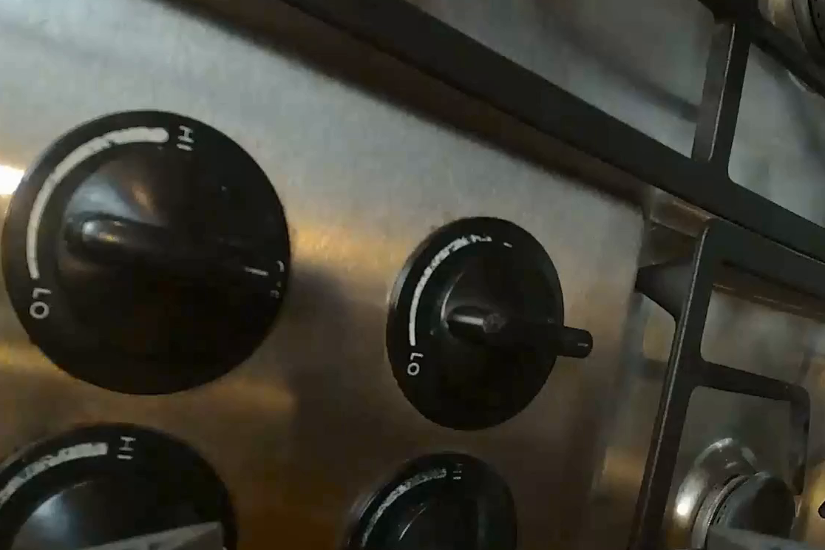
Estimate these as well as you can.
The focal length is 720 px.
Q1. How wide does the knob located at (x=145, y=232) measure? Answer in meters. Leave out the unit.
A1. 0.066

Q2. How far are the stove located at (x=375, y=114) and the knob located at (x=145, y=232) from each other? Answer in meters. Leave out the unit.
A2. 0.081

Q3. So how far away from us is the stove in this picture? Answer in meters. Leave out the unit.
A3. 0.202

